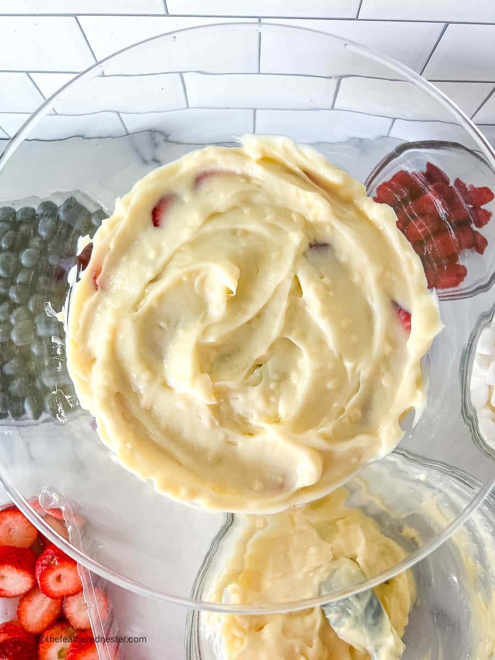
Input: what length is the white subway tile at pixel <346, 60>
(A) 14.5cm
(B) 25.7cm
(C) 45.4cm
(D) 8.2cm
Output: (A)
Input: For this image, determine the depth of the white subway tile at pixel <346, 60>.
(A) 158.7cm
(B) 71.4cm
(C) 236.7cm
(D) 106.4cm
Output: (B)
